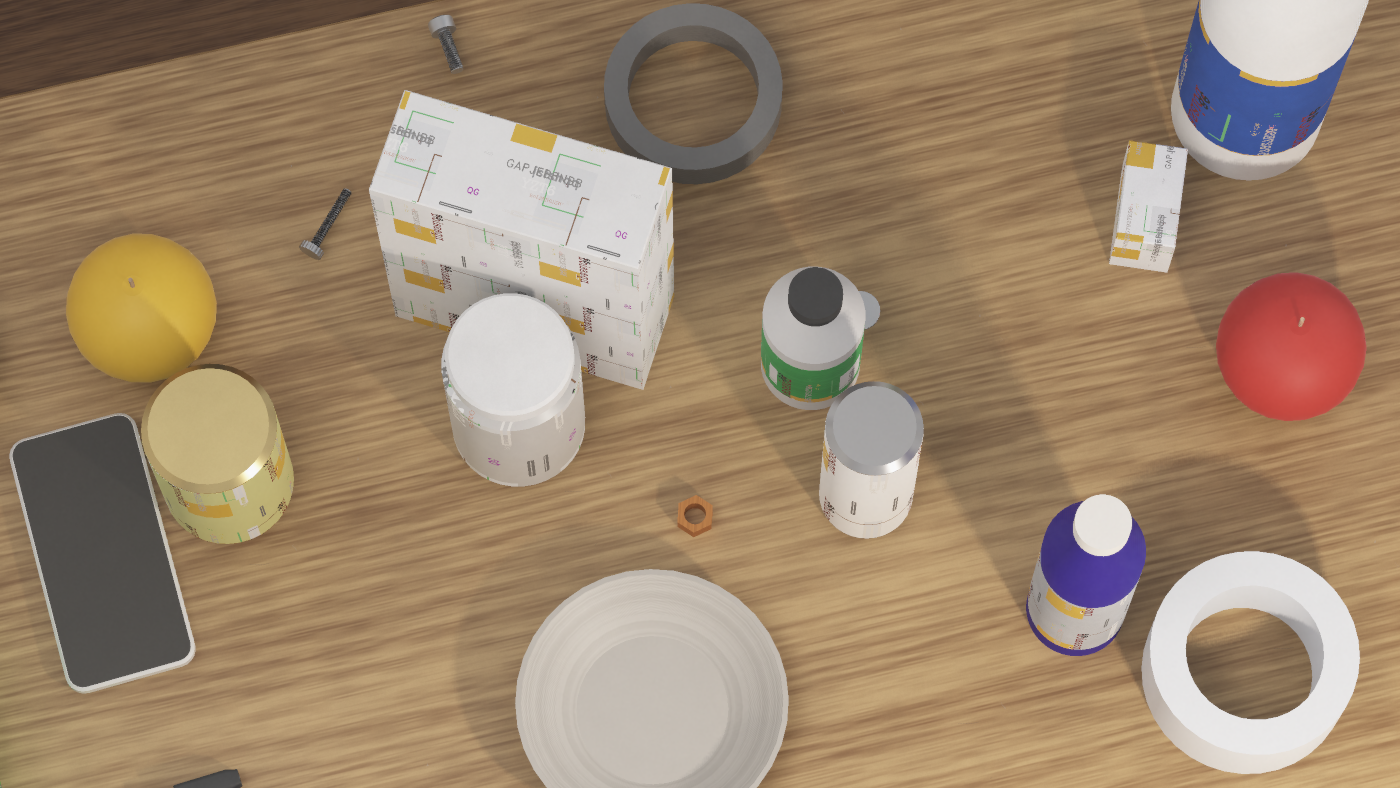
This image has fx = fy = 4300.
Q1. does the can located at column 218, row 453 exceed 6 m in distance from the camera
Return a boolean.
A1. false

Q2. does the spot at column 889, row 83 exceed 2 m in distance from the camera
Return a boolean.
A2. true

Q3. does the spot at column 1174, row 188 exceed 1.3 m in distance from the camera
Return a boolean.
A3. true

